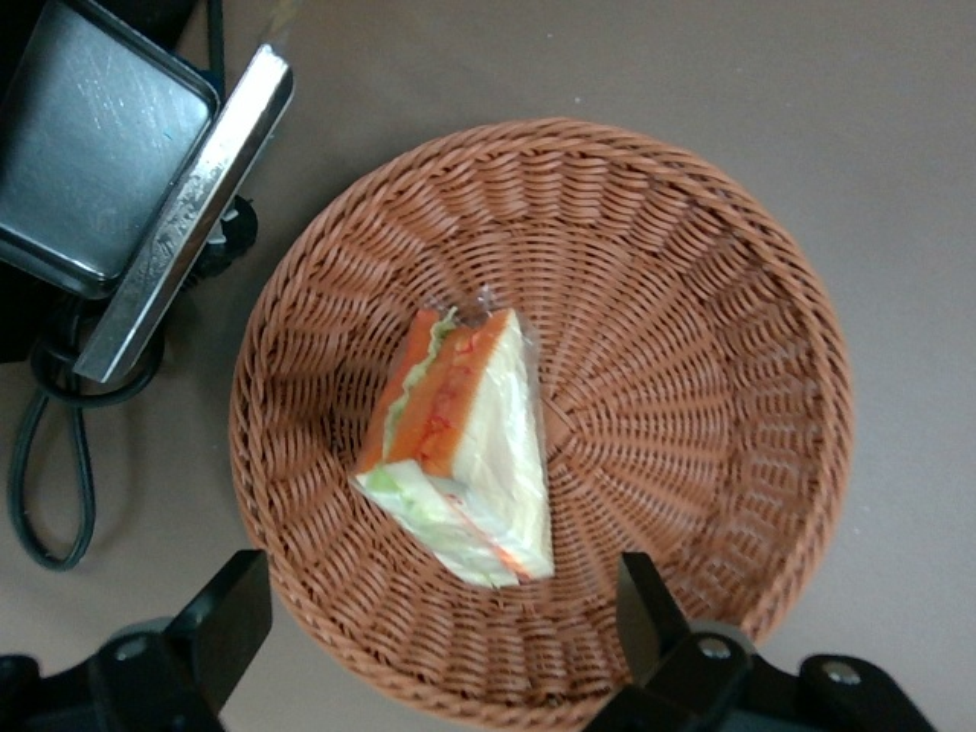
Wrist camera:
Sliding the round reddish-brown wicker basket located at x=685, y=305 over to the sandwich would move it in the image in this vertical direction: down.
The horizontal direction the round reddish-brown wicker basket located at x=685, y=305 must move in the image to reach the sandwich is left.
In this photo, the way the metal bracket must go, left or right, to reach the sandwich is right.
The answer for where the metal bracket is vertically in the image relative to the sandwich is up.
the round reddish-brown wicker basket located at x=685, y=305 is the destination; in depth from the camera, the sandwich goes farther
